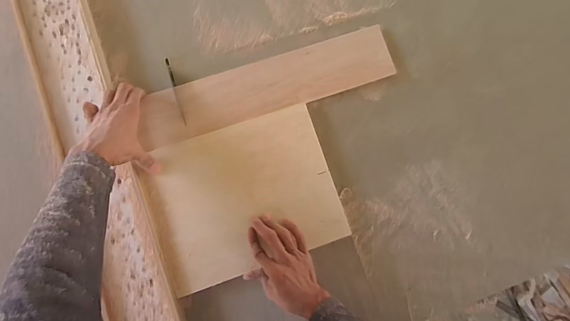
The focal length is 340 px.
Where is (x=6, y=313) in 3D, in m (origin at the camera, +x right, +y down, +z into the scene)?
(-0.261, 0.143, 0.319)

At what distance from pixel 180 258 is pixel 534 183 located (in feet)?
2.150

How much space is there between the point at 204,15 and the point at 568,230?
0.781 metres

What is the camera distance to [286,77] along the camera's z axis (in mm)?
615

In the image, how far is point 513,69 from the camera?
0.669 m

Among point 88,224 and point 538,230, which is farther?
point 538,230

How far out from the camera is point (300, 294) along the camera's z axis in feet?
1.725

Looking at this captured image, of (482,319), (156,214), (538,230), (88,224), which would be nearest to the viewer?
(88,224)

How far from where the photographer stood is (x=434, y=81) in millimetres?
635

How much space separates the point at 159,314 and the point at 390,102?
54.7 centimetres

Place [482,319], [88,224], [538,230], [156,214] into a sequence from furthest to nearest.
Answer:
1. [482,319]
2. [538,230]
3. [156,214]
4. [88,224]

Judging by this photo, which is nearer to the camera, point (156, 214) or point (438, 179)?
point (156, 214)

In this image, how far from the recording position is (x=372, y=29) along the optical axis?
63.8 cm

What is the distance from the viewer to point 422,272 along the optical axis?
0.607 meters

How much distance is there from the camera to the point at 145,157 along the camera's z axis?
0.555m

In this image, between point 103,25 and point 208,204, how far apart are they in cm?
37.1

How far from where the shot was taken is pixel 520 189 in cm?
63.3

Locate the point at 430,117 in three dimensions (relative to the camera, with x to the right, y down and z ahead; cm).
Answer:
(27.0, -7.9, 63.2)

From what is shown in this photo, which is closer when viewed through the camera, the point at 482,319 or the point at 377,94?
the point at 377,94

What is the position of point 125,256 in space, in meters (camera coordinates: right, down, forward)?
(-0.263, 0.157, 0.559)

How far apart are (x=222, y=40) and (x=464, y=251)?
58.4 centimetres

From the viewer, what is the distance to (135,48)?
0.612 metres

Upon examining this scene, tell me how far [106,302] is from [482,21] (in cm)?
85.4
